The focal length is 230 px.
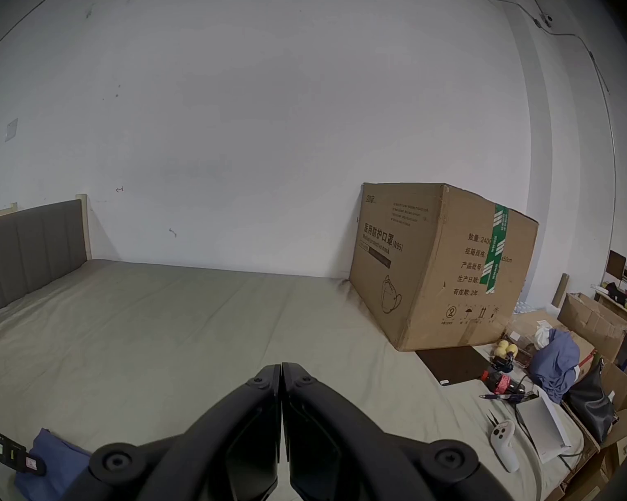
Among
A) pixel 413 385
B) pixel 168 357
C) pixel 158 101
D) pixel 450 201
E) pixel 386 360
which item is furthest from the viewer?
pixel 158 101

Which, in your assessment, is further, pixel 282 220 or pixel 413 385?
pixel 282 220

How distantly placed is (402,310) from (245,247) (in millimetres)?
770

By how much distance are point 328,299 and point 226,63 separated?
48.18 inches

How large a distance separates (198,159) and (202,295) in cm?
64.2

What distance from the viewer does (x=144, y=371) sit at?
0.39 meters

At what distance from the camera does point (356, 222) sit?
1161 mm

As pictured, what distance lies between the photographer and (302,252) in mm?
1158

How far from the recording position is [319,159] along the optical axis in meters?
1.05

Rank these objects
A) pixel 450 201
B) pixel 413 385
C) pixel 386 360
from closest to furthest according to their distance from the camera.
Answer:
pixel 413 385, pixel 450 201, pixel 386 360

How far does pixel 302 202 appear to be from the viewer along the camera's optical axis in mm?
1095

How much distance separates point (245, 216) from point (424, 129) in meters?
1.05

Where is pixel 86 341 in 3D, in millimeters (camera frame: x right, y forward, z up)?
(-612, 389, -242)

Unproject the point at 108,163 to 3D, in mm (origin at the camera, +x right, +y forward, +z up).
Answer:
(-1064, 857, 492)

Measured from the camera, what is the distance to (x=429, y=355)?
634mm

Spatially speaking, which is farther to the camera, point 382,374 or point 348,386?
point 382,374

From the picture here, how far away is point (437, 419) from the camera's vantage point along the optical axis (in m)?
0.39

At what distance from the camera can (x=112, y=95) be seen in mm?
751

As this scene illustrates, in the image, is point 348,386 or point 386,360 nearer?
point 348,386

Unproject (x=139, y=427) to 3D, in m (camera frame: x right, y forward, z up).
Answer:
(-0.305, 0.254, -0.320)

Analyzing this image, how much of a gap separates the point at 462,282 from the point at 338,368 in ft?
1.44

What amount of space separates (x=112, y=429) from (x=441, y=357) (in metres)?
0.87

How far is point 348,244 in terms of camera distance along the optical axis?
1186 mm
